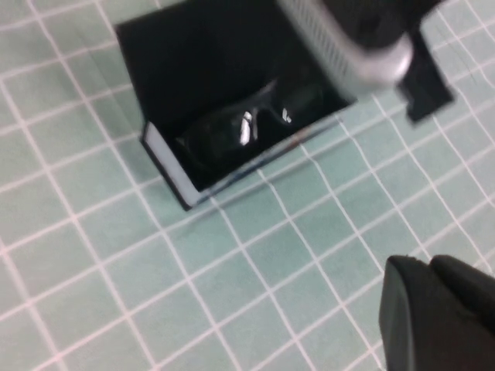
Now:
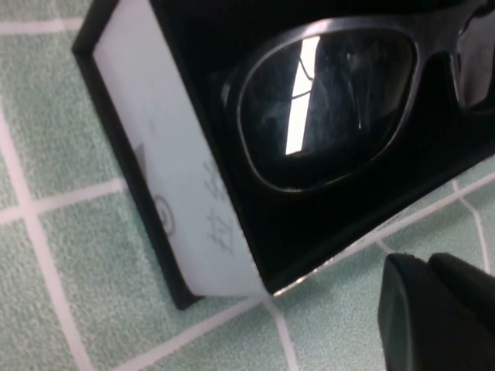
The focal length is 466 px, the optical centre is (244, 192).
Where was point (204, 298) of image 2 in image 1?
[193, 207]
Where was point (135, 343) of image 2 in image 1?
[173, 220]
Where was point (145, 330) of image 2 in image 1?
[175, 217]
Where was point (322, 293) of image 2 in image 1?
[239, 201]
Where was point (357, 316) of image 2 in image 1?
[256, 208]
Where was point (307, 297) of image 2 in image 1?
[233, 203]
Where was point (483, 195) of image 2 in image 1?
[321, 155]
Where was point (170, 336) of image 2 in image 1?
[184, 218]
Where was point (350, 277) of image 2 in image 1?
[252, 195]
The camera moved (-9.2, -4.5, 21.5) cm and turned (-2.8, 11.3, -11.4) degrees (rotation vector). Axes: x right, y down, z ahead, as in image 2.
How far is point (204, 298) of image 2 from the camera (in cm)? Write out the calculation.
In image 1: (193, 207)
Lens distortion: small
Corrected for the turn = (193, 207) rotated by (2.8, -11.3, 11.4) degrees = (97, 164)
Shift in y = 164 − 298 = -134 px
Pixels from centre = 164 − 192 = -28 px
Depth = (focal length × move down − pixels from centre × move ahead) ÷ shift = (466 × (-4.5) − (-28) × 21.5) ÷ (-134) = (-2097 − (-602)) ÷ (-134) = -1495 ÷ (-134) = 11.2 cm
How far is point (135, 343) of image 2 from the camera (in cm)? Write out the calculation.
In image 1: (173, 220)
Lens distortion: small
Corrected for the turn = (173, 220) rotated by (2.8, -11.3, 11.4) degrees = (73, 173)
Shift in y = 173 − 343 = -170 px
Pixels from centre = 173 − 192 = -19 px
Depth = (focal length × move down − pixels from centre × move ahead) ÷ shift = (466 × (-4.5) − (-19) × 21.5) ÷ (-170) = (-2097 − (-408.5)) ÷ (-170) = -1688.5 ÷ (-170) = 9.9 cm
